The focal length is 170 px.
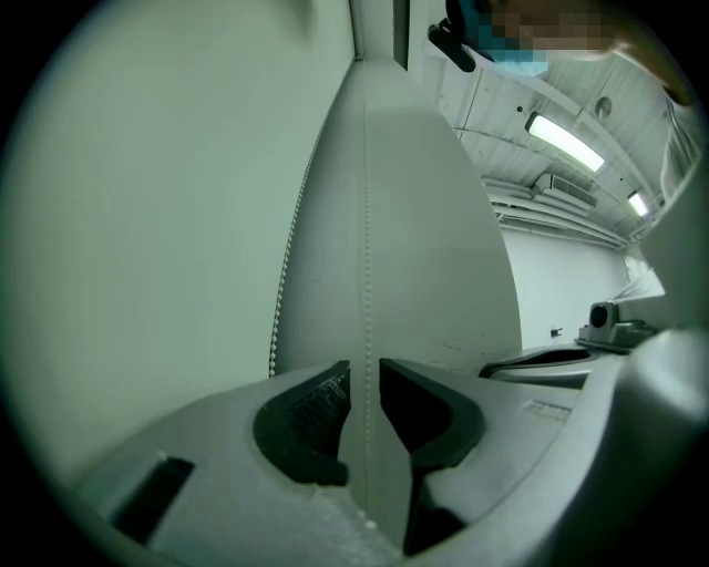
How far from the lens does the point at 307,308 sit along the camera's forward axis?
148 mm

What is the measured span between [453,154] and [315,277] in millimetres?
251

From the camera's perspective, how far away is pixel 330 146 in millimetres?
200

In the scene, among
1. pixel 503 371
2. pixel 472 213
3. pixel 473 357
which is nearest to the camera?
pixel 503 371

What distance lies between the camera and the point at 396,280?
145 mm

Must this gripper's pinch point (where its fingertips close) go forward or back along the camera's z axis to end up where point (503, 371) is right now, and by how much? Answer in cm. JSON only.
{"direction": "back", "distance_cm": 4.9}

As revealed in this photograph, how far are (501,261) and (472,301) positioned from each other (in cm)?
5.7

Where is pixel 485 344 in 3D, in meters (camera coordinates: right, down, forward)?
(0.113, 0.055, 0.121)

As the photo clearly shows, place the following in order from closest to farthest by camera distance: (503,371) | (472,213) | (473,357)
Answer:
(503,371) < (473,357) < (472,213)

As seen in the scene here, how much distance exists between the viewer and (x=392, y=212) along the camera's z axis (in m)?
0.165

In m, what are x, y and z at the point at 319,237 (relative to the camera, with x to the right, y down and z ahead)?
(-0.038, -0.045, 0.162)

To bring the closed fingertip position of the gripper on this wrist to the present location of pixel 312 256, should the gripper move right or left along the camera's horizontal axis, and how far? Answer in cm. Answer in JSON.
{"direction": "left", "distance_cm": 5.1}

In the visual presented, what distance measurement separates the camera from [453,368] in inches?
4.71

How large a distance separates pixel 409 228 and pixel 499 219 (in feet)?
7.780

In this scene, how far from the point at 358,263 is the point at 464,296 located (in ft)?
0.334

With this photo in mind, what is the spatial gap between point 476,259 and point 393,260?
0.083 m

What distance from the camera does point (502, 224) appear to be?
1666 mm

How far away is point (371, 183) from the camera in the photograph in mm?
179

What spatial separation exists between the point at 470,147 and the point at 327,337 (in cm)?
199.7

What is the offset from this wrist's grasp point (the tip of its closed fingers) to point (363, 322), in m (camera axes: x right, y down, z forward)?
(-0.002, -0.018, 0.034)

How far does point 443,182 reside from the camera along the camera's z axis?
0.170m

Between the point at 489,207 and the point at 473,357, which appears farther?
the point at 489,207

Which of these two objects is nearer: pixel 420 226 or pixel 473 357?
pixel 473 357

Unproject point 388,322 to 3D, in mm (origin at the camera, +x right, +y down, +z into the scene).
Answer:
(26, 34, 136)

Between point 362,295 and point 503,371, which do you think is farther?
point 362,295

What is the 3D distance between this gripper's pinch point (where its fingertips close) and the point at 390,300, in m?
0.053

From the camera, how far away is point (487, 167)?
1.296 m
